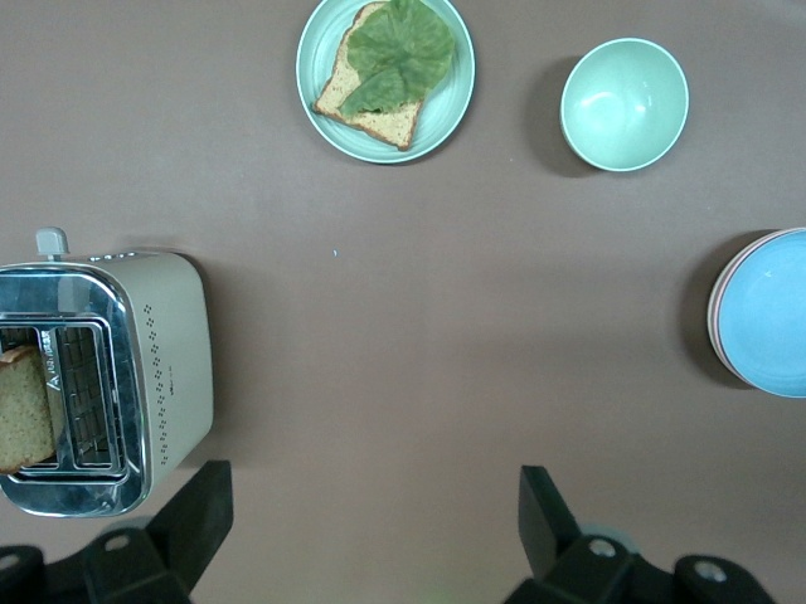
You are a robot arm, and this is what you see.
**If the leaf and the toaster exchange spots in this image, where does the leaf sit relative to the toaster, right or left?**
left

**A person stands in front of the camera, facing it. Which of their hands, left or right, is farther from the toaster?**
left

